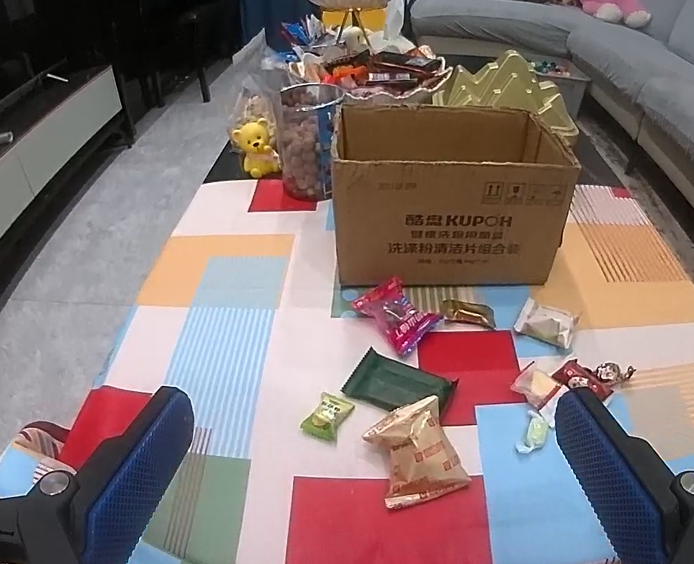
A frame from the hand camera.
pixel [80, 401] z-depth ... 85.1 cm
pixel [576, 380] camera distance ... 35.8 cm
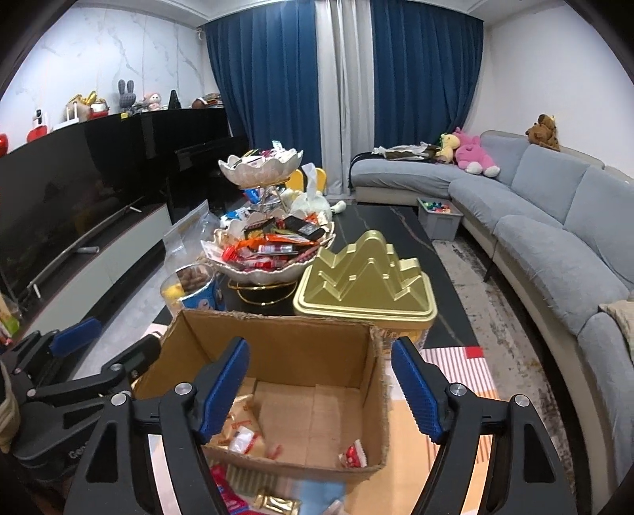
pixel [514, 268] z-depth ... 84.6 cm
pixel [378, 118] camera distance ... 209.9 cm
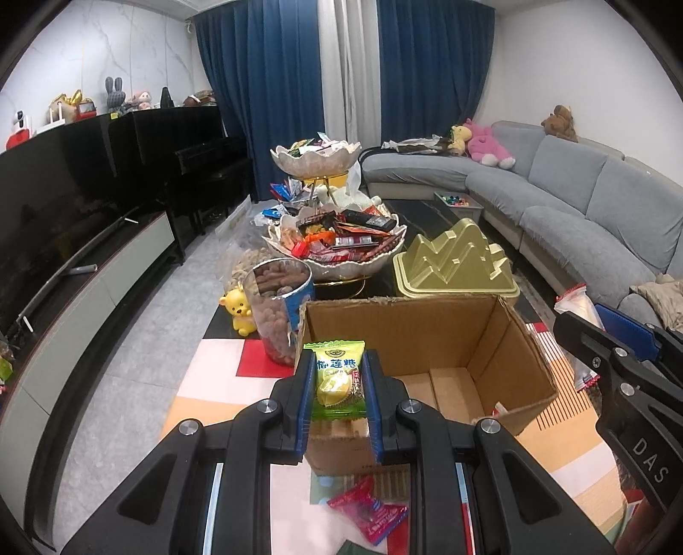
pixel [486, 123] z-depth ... 208.1 cm
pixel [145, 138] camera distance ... 114.7 cm
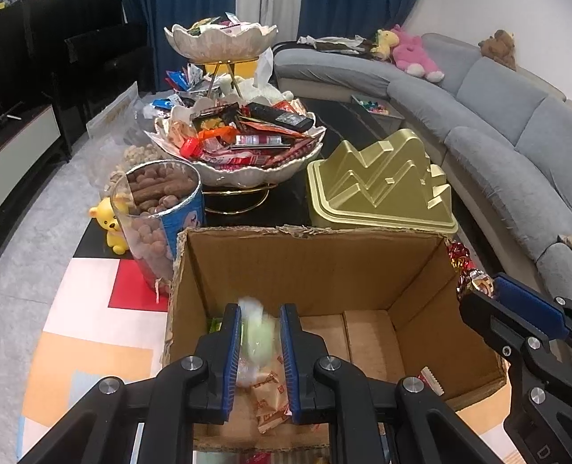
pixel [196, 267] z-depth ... 21.9 cm
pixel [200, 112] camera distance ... 46.1 cm
